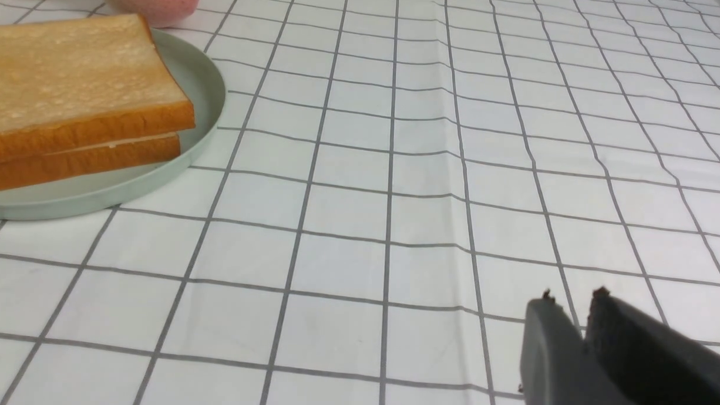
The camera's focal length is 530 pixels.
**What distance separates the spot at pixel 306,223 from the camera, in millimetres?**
282

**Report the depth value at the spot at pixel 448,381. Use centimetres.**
22.2

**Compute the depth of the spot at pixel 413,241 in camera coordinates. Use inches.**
11.0

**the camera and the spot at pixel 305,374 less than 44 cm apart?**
Yes.

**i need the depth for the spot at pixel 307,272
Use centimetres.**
25.8

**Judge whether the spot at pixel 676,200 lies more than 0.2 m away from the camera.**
Yes.

